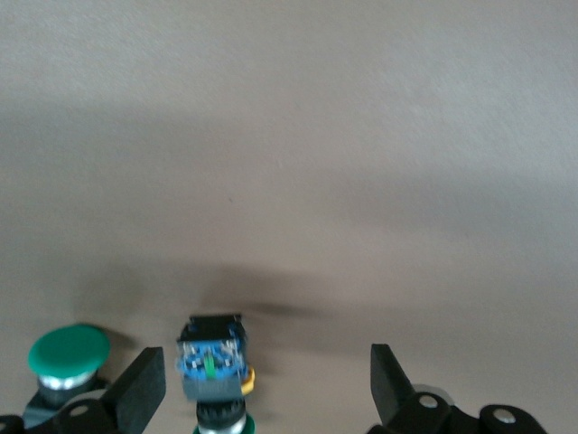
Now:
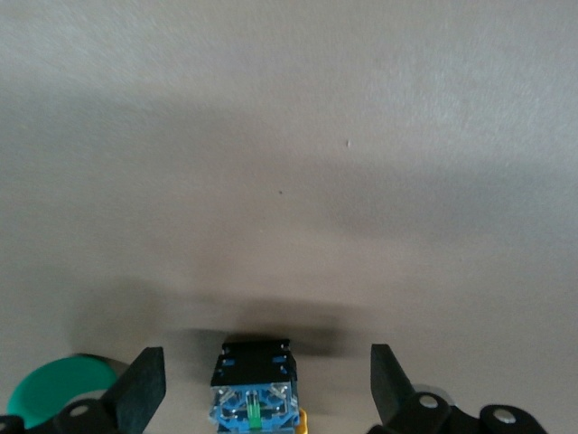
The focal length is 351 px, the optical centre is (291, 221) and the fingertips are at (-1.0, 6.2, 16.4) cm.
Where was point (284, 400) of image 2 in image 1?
[232, 355]
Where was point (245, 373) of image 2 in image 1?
[203, 335]
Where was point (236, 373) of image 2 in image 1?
[196, 335]
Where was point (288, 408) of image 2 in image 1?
[235, 361]
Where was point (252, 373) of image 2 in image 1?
[208, 335]
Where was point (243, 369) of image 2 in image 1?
[202, 332]
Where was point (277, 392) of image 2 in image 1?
[226, 348]
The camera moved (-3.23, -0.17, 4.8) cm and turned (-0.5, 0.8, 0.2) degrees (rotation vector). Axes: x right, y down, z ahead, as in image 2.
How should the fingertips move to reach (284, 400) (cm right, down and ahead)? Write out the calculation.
Match in image 1: (232, 355)
Lens distortion: small
With the camera's turn undone = (232, 355) rotated by (0.5, -0.8, -0.2) degrees = (228, 352)
Disparity in x = 228 − 284 = -56 px
Pixels from centre = 228 − 291 = -63 px
Depth = (focal length × move right − pixels from centre × move ahead) / disparity = (351 × (-3.23) − (-63) × 4.8) / (-56) = (-1133.73 − (-302.4)) / (-56) = -831.33 / (-56) = 14.8 cm
Right of the camera = (x − centre x) × depth / focal length = (284 − 291) × 14.8 / 351 = -0.3 cm
Down from the camera = (y − centre y) × depth / focal length = (400 − 221) × 14.8 / 351 = 7.5 cm
From the fingertips = (right, down, depth) − fingertips = (-0.3, 7.5, 14.8) − (-1.0, 6.2, 16.4) = (0.7, 1.3, -1.6) cm
If I closed now, would that point be between the fingertips? maybe
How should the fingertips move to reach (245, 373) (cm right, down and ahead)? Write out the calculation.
Match in image 1: (203, 335)
Lens distortion: small
With the camera's turn undone = (203, 335) rotated by (0.5, -0.8, -0.2) degrees = (198, 332)
Disparity in x = 198 − 245 = -47 px
Pixels from centre = 198 − 291 = -93 px
Depth = (focal length × move right − pixels from centre × move ahead) / disparity = (351 × (-3.23) − (-93) × 4.8) / (-47) = (-1133.73 − (-446.4)) / (-47) = -687.33 / (-47) = 14.6 cm
Right of the camera = (x − centre x) × depth / focal length = (245 − 291) × 14.6 / 351 = -1.9 cm
Down from the camera = (y − centre y) × depth / focal length = (373 − 221) × 14.6 / 351 = 6.3 cm
From the fingertips = (right, down, depth) − fingertips = (-1.9, 6.3, 14.6) − (-1.0, 6.2, 16.4) = (-0.9, 0.1, -1.8) cm
If I closed now, would that point be between the fingertips? yes
